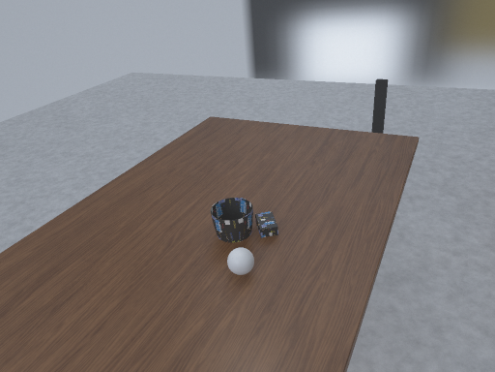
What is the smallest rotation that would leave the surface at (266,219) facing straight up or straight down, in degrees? 0
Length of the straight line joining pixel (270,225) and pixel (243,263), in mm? 194
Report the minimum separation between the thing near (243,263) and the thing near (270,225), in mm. 111
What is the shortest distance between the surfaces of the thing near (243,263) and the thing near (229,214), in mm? 83
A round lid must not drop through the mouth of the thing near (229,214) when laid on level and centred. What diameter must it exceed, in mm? 116
